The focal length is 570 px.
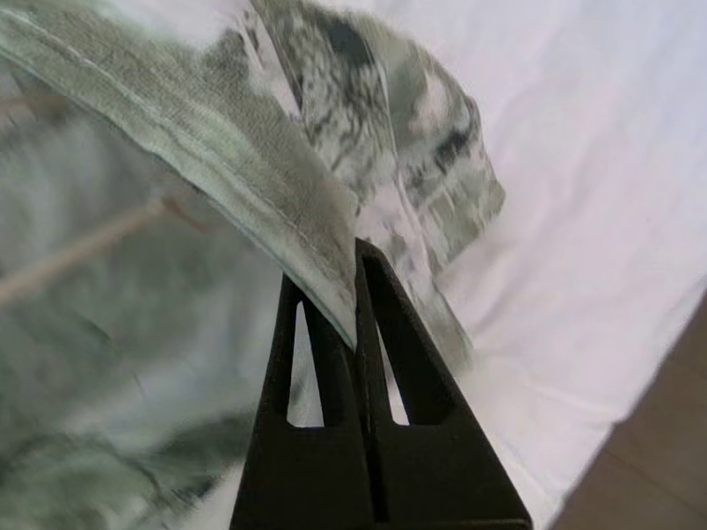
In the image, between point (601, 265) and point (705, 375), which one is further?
point (705, 375)

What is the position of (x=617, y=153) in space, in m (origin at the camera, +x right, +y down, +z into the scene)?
(0.194, -0.083, 0.442)

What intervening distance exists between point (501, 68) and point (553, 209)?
0.431 ft

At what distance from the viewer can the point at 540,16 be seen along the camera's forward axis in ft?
1.54

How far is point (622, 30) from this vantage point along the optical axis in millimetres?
477

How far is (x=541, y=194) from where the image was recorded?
41.4 centimetres

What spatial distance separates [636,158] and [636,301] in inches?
4.22

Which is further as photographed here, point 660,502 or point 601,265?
point 660,502

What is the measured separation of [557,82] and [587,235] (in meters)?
0.14

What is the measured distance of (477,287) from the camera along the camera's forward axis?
1.309ft

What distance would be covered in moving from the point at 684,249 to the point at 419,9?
275mm

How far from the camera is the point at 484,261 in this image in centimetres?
40.1

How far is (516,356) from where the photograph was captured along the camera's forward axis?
1.345 ft

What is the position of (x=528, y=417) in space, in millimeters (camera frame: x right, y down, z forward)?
(127, 113, 430)

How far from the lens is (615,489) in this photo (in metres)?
1.01

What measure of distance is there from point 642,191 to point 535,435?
19.7 centimetres

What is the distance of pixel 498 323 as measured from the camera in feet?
1.32

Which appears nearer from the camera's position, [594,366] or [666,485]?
[594,366]

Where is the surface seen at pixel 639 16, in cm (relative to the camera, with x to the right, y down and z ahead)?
(22.8, -20.0, 48.0)

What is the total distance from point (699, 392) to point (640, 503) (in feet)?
0.74

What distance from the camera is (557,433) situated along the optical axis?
17.33 inches
